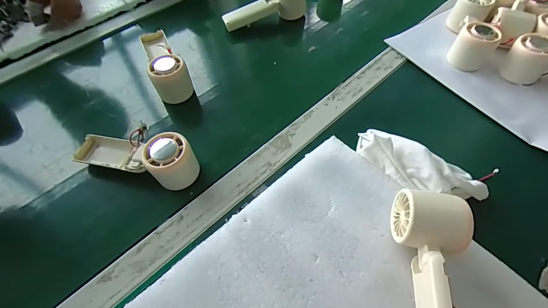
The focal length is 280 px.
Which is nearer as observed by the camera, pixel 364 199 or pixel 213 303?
pixel 213 303

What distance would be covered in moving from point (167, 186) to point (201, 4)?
1.991ft

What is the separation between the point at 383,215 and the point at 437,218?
63 millimetres

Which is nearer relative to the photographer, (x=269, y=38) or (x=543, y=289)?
(x=543, y=289)

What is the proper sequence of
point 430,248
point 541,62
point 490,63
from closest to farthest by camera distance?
1. point 430,248
2. point 541,62
3. point 490,63

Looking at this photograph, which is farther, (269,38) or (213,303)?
(269,38)

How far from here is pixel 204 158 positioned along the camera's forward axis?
0.382 metres

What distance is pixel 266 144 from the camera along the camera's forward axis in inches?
15.19

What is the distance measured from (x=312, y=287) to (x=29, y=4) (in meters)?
0.652

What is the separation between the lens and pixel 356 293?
25.9 centimetres

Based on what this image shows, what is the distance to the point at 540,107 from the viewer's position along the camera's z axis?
0.407 metres

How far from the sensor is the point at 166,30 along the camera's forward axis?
67.3 centimetres

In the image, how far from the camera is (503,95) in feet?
1.397

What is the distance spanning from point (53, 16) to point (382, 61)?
58.7 cm

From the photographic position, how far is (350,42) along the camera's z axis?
528mm

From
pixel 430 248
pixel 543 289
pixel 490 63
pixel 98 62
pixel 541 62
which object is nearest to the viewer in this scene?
pixel 430 248

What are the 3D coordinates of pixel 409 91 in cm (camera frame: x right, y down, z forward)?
(21.1, -9.7, 43.4)

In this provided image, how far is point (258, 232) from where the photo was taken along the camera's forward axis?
291 mm

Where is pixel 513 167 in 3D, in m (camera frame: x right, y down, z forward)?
(0.301, 0.017, 0.349)

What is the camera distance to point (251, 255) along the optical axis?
0.912 feet

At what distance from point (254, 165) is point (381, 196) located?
0.527 ft

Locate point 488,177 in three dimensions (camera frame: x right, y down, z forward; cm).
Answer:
(26.4, 2.9, 34.3)

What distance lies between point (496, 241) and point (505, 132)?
0.536 feet
